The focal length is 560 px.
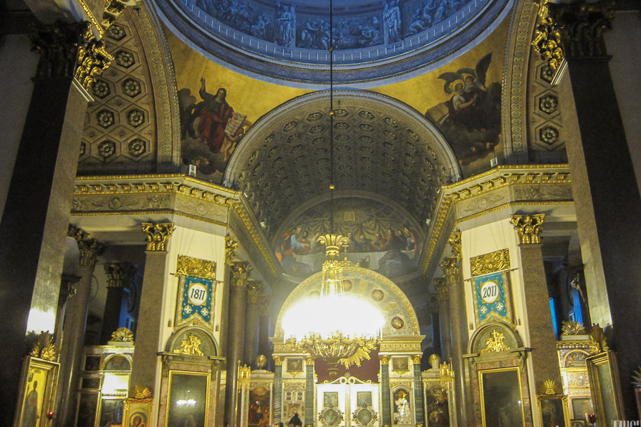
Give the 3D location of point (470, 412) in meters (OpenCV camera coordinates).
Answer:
(3.95, 5.24, 14.71)

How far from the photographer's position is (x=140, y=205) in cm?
1497

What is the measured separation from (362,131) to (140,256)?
8631 millimetres

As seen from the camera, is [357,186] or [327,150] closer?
[327,150]

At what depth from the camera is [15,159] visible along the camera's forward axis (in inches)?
285

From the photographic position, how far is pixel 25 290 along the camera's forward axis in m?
6.59

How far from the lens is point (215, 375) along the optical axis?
14411mm

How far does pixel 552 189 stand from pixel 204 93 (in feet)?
32.2

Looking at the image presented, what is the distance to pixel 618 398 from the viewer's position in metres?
5.97

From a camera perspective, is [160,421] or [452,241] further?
[452,241]

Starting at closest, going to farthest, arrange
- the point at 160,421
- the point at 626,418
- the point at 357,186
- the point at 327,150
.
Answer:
the point at 626,418
the point at 160,421
the point at 327,150
the point at 357,186

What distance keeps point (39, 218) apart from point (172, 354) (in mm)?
7364

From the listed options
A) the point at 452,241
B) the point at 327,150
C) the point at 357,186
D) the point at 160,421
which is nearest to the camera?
the point at 160,421

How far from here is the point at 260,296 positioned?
22998mm

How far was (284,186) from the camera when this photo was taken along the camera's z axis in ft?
73.4

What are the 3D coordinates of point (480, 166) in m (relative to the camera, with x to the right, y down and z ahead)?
(4.51, -1.32, 15.62)

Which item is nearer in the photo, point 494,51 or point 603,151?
point 603,151

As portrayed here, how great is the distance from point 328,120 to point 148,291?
28.4 feet

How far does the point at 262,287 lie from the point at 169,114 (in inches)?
352

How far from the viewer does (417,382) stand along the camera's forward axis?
1704cm

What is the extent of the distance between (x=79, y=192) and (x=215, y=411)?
692 cm

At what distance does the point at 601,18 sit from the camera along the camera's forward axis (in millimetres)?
7422

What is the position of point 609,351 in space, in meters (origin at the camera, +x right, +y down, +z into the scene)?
(3.16, 1.51, 6.07)
